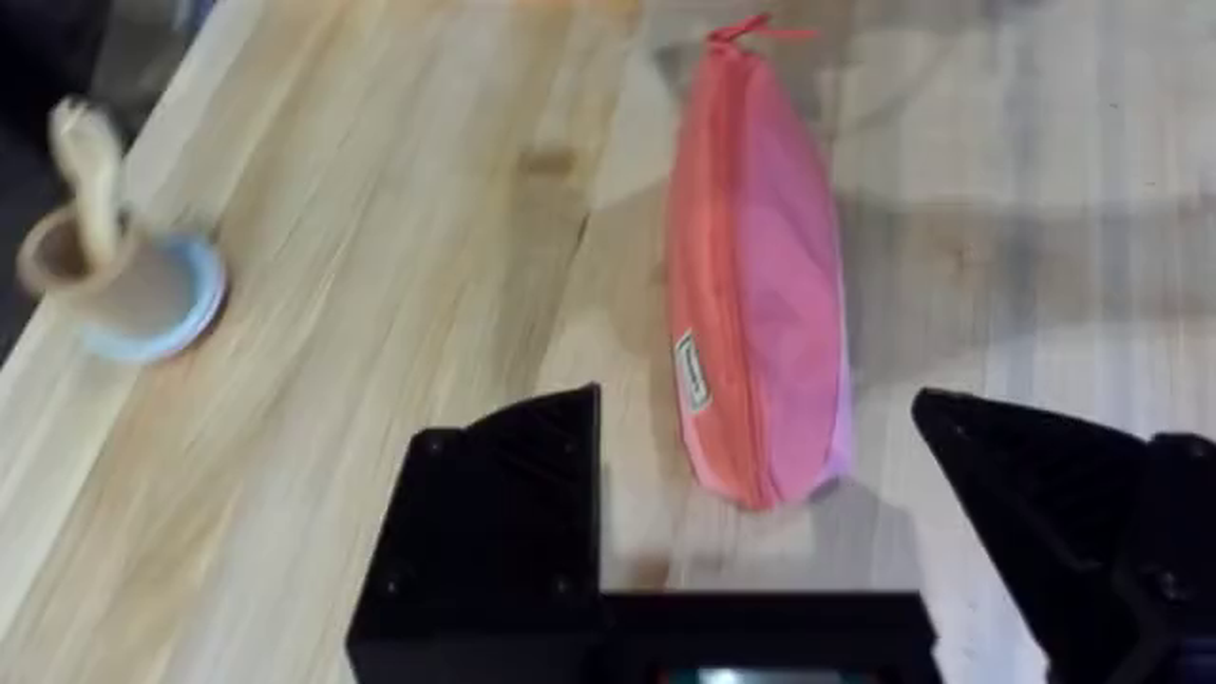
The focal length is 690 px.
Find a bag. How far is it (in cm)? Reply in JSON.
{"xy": [753, 249], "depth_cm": 30.0}
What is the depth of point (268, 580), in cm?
35.1
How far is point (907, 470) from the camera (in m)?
0.342
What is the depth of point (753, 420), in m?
0.274
